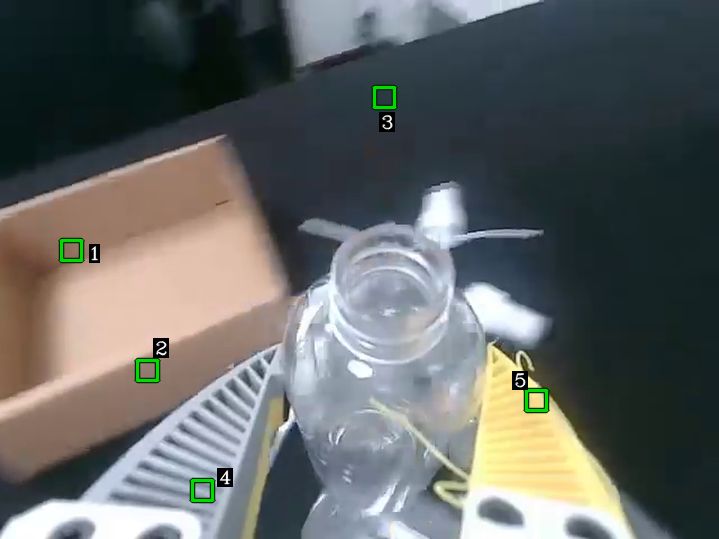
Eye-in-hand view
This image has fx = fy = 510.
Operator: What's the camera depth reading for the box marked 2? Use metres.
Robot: 0.243
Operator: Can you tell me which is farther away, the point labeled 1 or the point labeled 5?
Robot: point labeled 1
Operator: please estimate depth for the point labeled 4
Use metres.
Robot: 0.081
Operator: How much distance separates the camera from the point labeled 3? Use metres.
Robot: 0.467
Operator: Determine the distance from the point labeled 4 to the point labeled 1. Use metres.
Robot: 0.320
